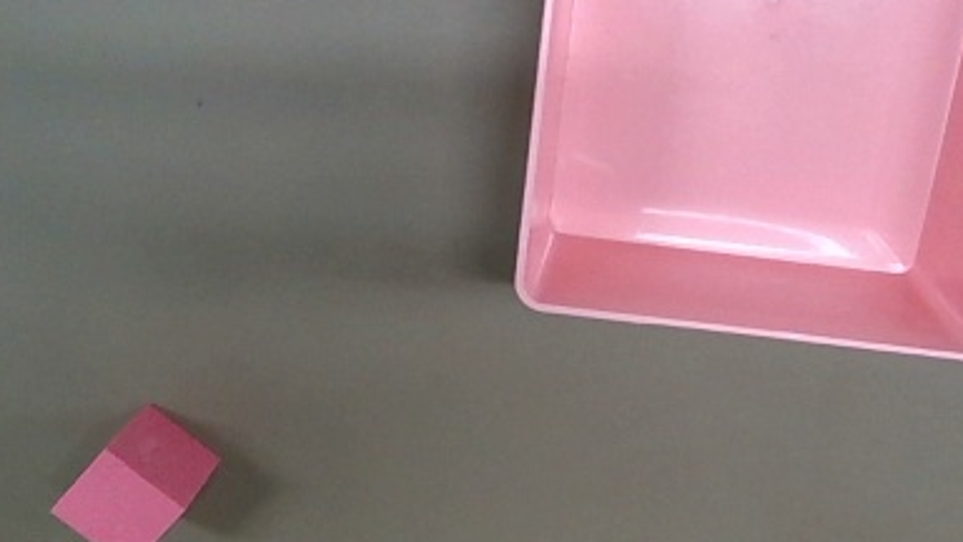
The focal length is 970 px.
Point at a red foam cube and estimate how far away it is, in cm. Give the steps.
Position in the image: (136, 488)
Opposite edges: (102, 455), (177, 521)
Apparent size = sqrt((177 - 102)^2 + (521 - 455)^2) = 100 px
Physical size: about 6.0 cm
Depth = focal length * physical size / apparent size = 970 * 6.0 / 100 = 58.2 cm
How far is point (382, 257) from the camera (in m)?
0.587
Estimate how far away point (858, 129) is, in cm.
55.3
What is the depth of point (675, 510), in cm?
63.1
